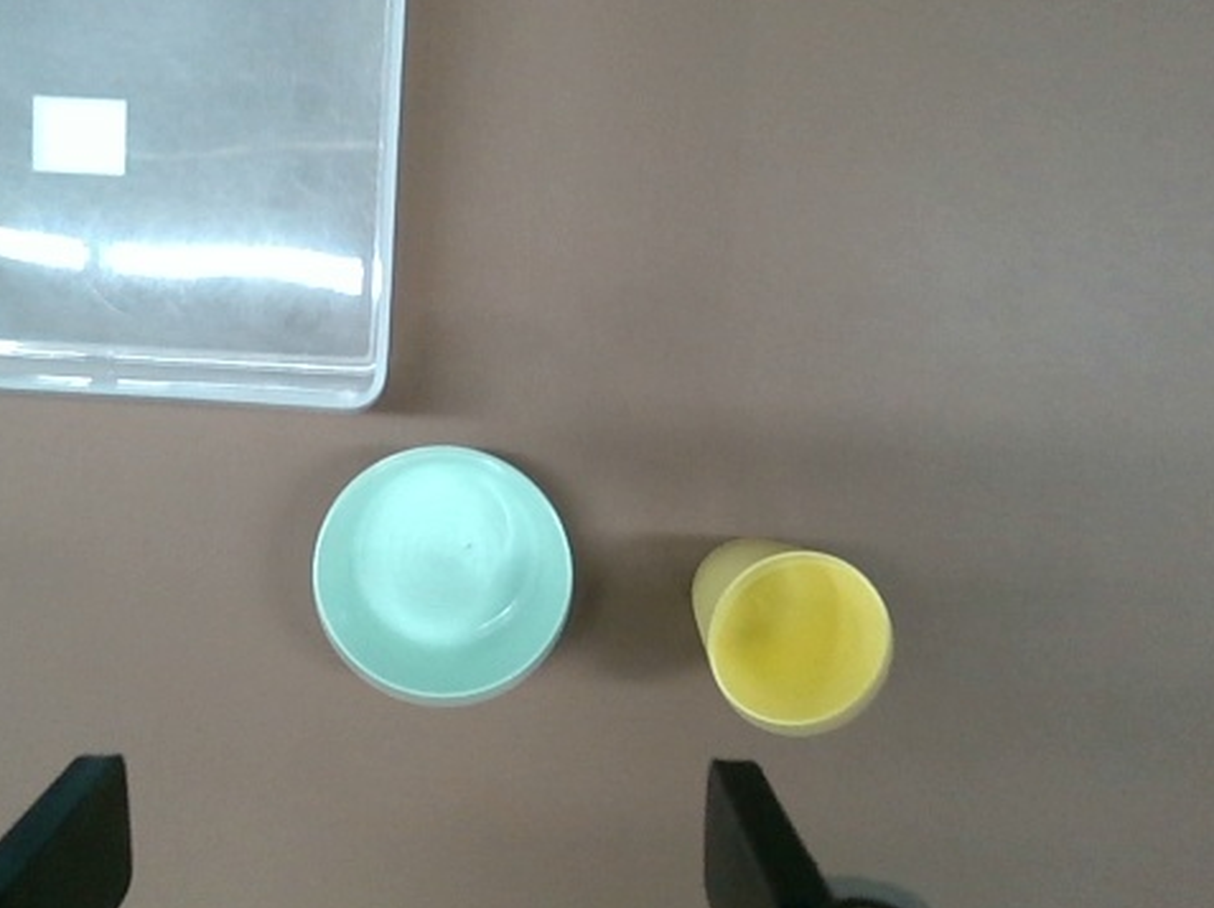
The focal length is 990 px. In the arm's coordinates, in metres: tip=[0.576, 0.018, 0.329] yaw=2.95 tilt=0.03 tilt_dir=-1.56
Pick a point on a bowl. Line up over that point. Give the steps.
Bowl: pixel (444, 570)
Spot straight below the gripper: (463, 530)
Offset right in the picture ≈ -0.010 m
Offset up in the picture ≈ -0.020 m
Picture right, in the arm's axes = (cos(yaw), sin(yaw)) = (cos(2.95), sin(2.95)) = (-0.982, 0.190)
Picture up, in the arm's axes = (-sin(yaw), cos(yaw)) = (-0.190, -0.982)
Move = offset right × picture right + offset up × picture up = -0.010 × (-0.982, 0.190) + (-0.020) × (-0.190, -0.982) = (0.014, 0.018) m
Goal = tip + move = (0.576, 0.018) + (0.014, 0.018) = (0.590, 0.036) m
Length of the move = √(0.014² + 0.018²) = 0.023 m
Lined up to begin with (within 0.02 m)? 0.023 ≥ 0.02, so no
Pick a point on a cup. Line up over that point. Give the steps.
Cup: pixel (795, 639)
Spot straight below the gripper: (463, 530)
Offset right in the picture ≈ 0.161 m
Offset up in the picture ≈ -0.055 m
Picture right, in the arm's axes = (cos(yaw), sin(yaw)) = (cos(2.95), sin(2.95)) = (-0.982, 0.190)
Picture up, in the arm's axes = (-sin(yaw), cos(yaw)) = (-0.190, -0.982)
Move = offset right × picture right + offset up × picture up = 0.161 × (-0.982, 0.190) + (-0.055) × (-0.190, -0.982) = (-0.148, 0.085) m
Goal = tip + move = (0.576, 0.018) + (-0.148, 0.085) = (0.428, 0.103) m
Length of the move = √((-0.148)² + 0.085²) = 0.171 m
Lined up to begin with (within 0.02 m)? 0.171 ≥ 0.02, so no
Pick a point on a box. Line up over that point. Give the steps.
Box: pixel (245, 105)
Spot straight below the gripper: (463, 530)
Offset right in the picture ≈ -0.101 m
Offset up in the picture ≈ 0.209 m
Picture right, in the arm's axes = (cos(yaw), sin(yaw)) = (cos(2.95), sin(2.95)) = (-0.982, 0.190)
Picture up, in the arm's axes = (-sin(yaw), cos(yaw)) = (-0.190, -0.982)
Move = offset right × picture right + offset up × picture up = -0.101 × (-0.982, 0.190) + 0.209 × (-0.190, -0.982) = (0.059, -0.224) m
Goal = tip + move = (0.576, 0.018) + (0.059, -0.224) = (0.635, -0.206) m
Length of the move = √(0.059² + (-0.224)²) = 0.232 m
Lined up to begin with (within 0.02 m)? 0.232 ≥ 0.02, so no
